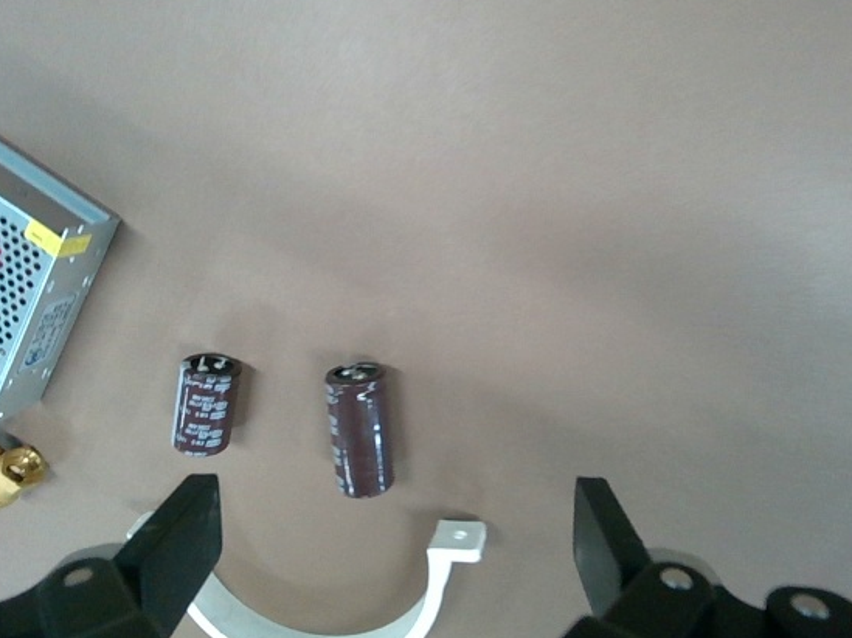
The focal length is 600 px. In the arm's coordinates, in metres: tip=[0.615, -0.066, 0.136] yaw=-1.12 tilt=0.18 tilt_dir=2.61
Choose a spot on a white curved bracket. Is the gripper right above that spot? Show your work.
White curved bracket: pixel (218, 612)
Where the gripper would land: (457, 352)
Offset right in the picture ≈ -0.139 m
Offset up in the picture ≈ -0.158 m
Picture right, in the arm's axes = (cos(yaw), sin(yaw)) = (cos(-1.12), sin(-1.12)) = (0.436, -0.900)
Picture up, in the arm's axes = (-sin(yaw), cos(yaw)) = (0.900, 0.436)
Move = offset right × picture right + offset up × picture up = -0.139 × (0.436, -0.900) + (-0.158) × (0.900, 0.436) = (-0.203, 0.056) m
Target = tip + move = (0.615, -0.066) + (-0.203, 0.056) = (0.412, -0.010) m
Distance to move = √((-0.203)² + 0.056²) = 0.211 m
Lined up (within 0.02 m)? 0.211 ≥ 0.02, so no
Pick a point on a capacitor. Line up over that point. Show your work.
Capacitor: pixel (356, 387)
Where the gripper would land: (457, 352)
Offset right in the picture ≈ -0.046 m
Offset up in the picture ≈ -0.012 m
Picture right, in the arm's axes = (cos(yaw), sin(yaw)) = (cos(-1.12), sin(-1.12)) = (0.436, -0.900)
Picture up, in the arm's axes = (-sin(yaw), cos(yaw)) = (0.900, 0.436)
Move = offset right × picture right + offset up × picture up = -0.046 × (0.436, -0.900) + (-0.012) × (0.900, 0.436) = (-0.031, 0.036) m
Target = tip + move = (0.615, -0.066) + (-0.031, 0.036) = (0.584, -0.030) m
Distance to move = √((-0.031)² + 0.036²) = 0.048 m
Lined up already (within 0.02 m)? 0.048 ≥ 0.02, so no
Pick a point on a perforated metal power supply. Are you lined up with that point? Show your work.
Perforated metal power supply: pixel (20, 239)
Where the gripper would land: (457, 352)
Offset right in the picture ≈ -0.204 m
Offset up in the picture ≈ 0.061 m
Picture right, in the arm's axes = (cos(yaw), sin(yaw)) = (cos(-1.12), sin(-1.12)) = (0.436, -0.900)
Picture up, in the arm's axes = (-sin(yaw), cos(yaw)) = (0.900, 0.436)
Move = offset right × picture right + offset up × picture up = -0.204 × (0.436, -0.900) + 0.061 × (0.900, 0.436) = (-0.034, 0.210) m
Target = tip + move = (0.615, -0.066) + (-0.034, 0.210) = (0.581, 0.144) m
Distance to move = √((-0.034)² + 0.210²) = 0.213 m
Lined up (within 0.02 m)? 0.213 ≥ 0.02, so no
